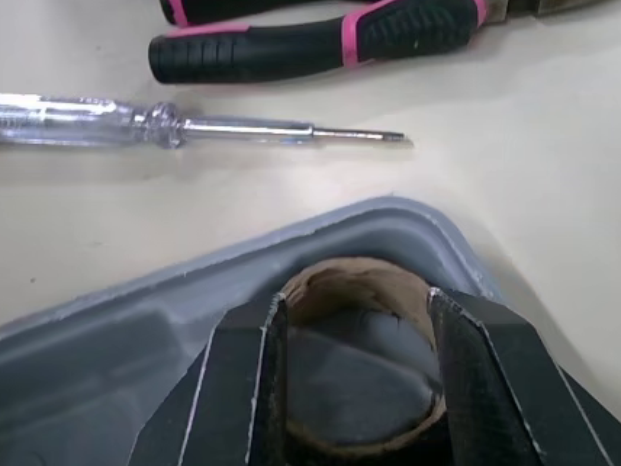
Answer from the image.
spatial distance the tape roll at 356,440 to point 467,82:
10.7 cm
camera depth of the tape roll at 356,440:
10.4 cm
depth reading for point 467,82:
16.5 cm
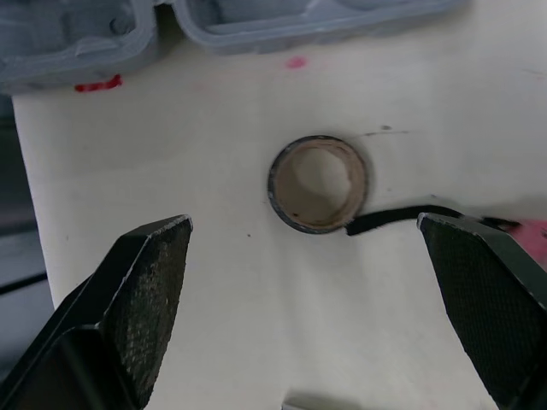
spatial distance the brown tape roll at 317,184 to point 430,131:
5.9 cm
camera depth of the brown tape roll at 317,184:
15.5 cm
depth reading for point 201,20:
13.3 cm
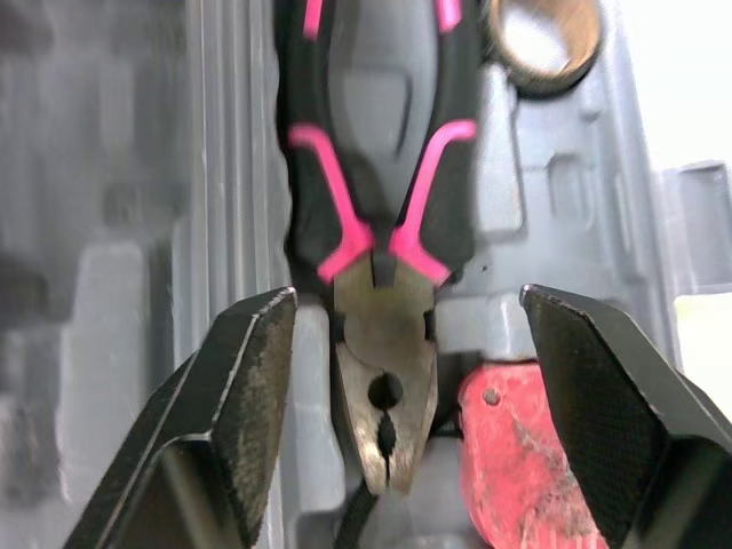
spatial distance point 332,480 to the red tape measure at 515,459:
5.0 cm
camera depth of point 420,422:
12.2 cm
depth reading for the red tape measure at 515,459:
12.3 cm
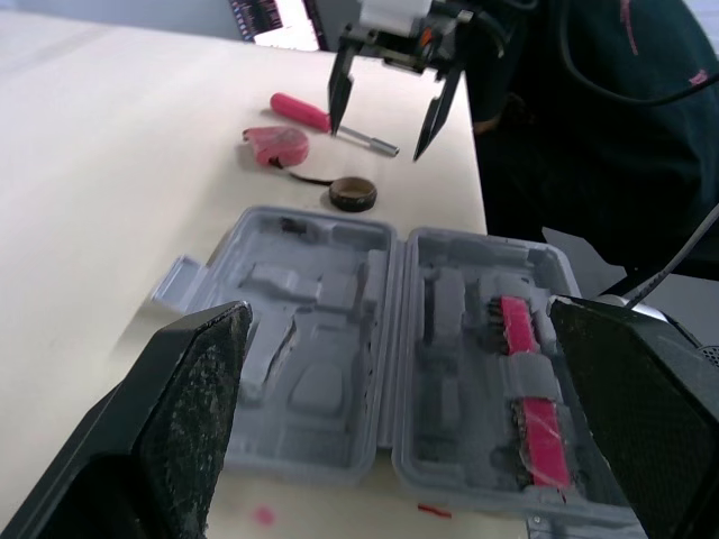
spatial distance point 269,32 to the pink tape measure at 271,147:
67.0 cm
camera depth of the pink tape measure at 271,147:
42.4 cm
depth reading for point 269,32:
95.3 cm
